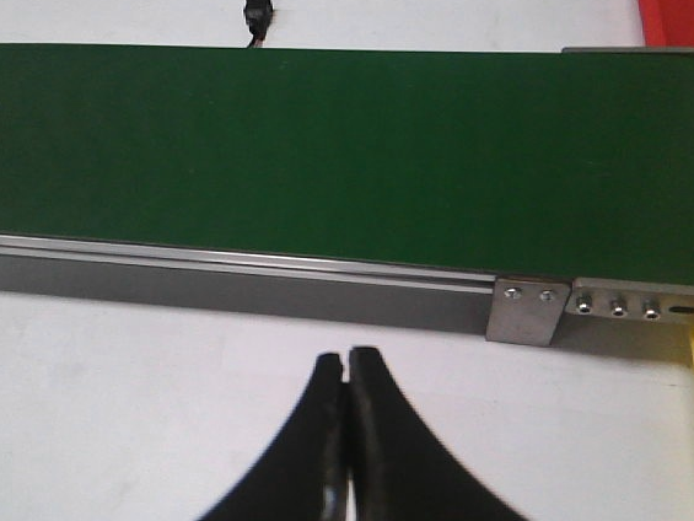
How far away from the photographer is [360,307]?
1.112 feet

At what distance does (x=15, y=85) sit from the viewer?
385mm

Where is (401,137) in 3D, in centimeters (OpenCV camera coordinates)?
(2.9, -6.7, 32.7)

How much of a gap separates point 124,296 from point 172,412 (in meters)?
0.081

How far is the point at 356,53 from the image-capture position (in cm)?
36.3

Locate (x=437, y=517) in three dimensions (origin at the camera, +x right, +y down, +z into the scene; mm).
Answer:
(9, 27, 65)

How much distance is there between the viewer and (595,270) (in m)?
0.274

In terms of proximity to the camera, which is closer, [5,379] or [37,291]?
[5,379]

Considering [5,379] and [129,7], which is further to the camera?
[129,7]

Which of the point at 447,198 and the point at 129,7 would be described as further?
the point at 129,7

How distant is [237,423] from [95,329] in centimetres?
11.1

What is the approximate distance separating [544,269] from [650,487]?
11.6 centimetres

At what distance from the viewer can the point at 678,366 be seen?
0.319m

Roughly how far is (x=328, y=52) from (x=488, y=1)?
0.612ft

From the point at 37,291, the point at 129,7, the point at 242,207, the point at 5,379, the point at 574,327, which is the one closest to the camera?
the point at 242,207

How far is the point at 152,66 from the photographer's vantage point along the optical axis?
0.378m

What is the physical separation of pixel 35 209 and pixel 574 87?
303 mm

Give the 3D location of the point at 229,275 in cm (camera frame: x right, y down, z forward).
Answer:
(-6.2, 0.8, 31.8)

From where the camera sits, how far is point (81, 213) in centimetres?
32.5

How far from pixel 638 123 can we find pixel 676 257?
3.18 inches

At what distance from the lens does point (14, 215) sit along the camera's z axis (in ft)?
1.087

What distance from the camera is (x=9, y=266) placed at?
35.5 centimetres

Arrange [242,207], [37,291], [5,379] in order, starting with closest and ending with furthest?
[242,207] → [5,379] → [37,291]
